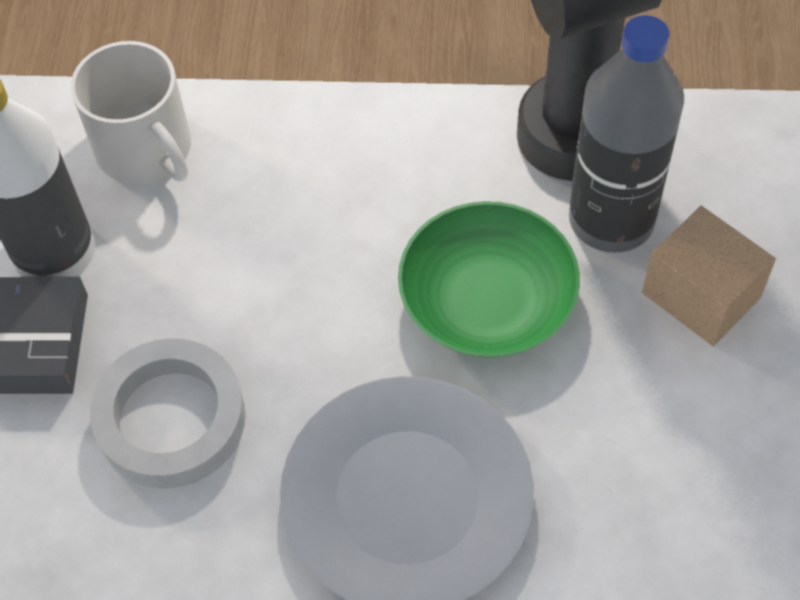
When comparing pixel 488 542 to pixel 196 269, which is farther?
pixel 196 269

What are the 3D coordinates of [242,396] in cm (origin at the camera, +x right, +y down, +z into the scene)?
(-11.6, 7.1, 101.3)

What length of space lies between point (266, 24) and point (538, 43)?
42.6 centimetres

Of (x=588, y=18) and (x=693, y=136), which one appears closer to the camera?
(x=588, y=18)

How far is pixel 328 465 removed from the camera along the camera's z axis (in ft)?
3.239

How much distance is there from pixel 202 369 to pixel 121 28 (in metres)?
1.285

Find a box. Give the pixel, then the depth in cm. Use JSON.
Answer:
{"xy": [707, 275], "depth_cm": 100.1}

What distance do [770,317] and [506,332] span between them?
0.661 ft

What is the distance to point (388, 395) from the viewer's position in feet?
3.309

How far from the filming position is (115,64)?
1115 mm

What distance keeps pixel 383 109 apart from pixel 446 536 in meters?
0.383

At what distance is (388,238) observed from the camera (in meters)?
1.094

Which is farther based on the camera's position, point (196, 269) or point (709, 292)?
point (196, 269)

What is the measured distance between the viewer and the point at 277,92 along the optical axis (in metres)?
1.172

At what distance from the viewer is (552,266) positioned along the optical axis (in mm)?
1060

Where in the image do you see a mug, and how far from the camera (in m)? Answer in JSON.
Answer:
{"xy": [130, 94], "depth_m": 1.150}

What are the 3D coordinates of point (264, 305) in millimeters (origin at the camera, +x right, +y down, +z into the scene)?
(-105, 4, 1066)

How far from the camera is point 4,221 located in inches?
39.60

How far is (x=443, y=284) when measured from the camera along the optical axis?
106.7 centimetres
